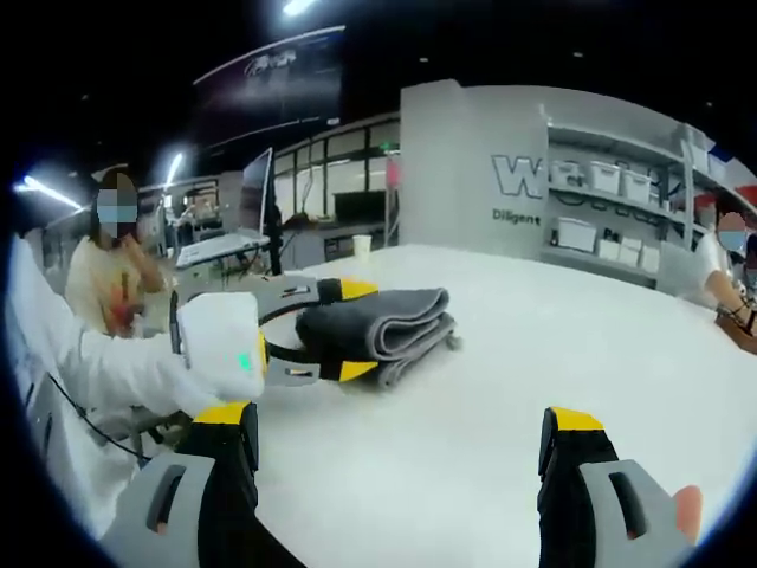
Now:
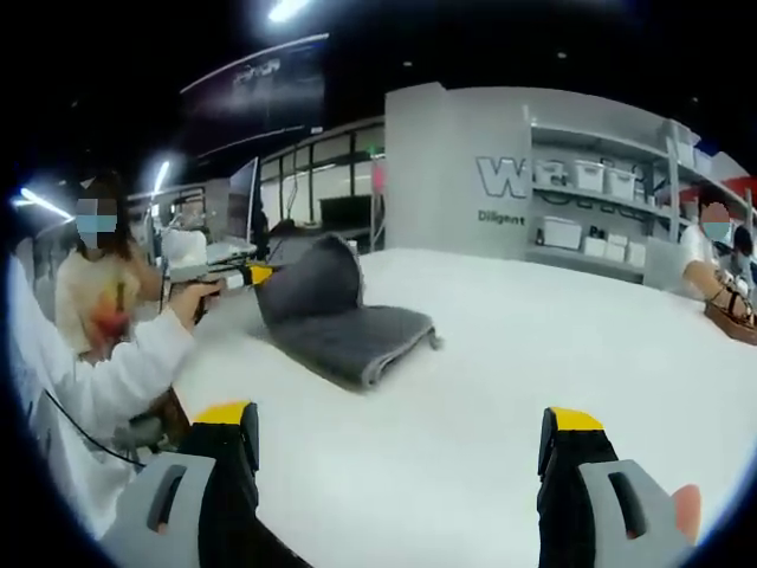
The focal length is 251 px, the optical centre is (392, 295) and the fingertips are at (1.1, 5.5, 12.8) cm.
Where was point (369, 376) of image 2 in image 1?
[387, 377]
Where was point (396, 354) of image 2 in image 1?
[415, 355]
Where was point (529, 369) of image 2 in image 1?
[544, 373]
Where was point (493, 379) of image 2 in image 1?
[511, 382]
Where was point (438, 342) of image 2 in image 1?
[456, 342]
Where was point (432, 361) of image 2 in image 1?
[449, 362]
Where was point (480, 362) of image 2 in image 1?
[498, 365]
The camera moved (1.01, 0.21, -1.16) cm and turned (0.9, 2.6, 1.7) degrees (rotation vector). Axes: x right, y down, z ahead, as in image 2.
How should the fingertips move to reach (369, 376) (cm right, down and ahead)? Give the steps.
Match in image 1: (387, 377)
Lens distortion: small
Corrected for the turn = (387, 377) rotated by (-0.9, -2.6, -1.7) degrees = (378, 382)
Shift in x = 378 - 369 = 9 px, too small to triangulate
Estimated depth ≈ 27.8 cm
Right of the camera ≈ -2.6 cm
Down from the camera ≈ 9.3 cm
From the fingertips = (right, down, depth) - fingertips = (-2.6, 9.3, 27.8) - (1.1, 5.5, 12.8) = (-3.7, 3.8, 15.0) cm
Between the fingers? no
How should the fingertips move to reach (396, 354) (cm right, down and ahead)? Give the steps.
Match in image 1: (415, 355)
Lens distortion: small
Corrected for the turn = (415, 355) rotated by (-0.9, -2.6, -1.7) degrees = (405, 358)
Shift in x = 405 - 396 = 9 px, too small to triangulate
Estimated depth ≈ 31.3 cm
Right of the camera ≈ 0.6 cm
Down from the camera ≈ 7.5 cm
From the fingertips = (right, down, depth) - fingertips = (0.6, 7.5, 31.3) - (1.1, 5.5, 12.8) = (-0.5, 2.0, 18.5) cm
Between the fingers? no
